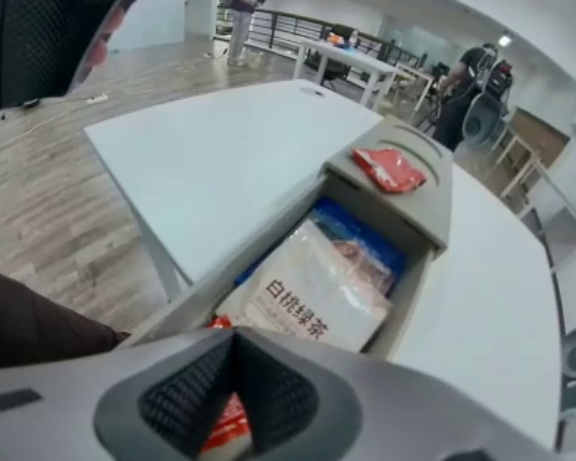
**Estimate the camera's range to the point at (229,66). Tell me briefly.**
Depth: 294.7 cm.

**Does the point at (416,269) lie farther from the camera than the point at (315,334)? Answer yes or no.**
yes

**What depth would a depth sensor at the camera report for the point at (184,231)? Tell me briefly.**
Somewhere near 17.5 cm.

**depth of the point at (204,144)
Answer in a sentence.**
The camera is 26.0 cm from the point at (204,144).

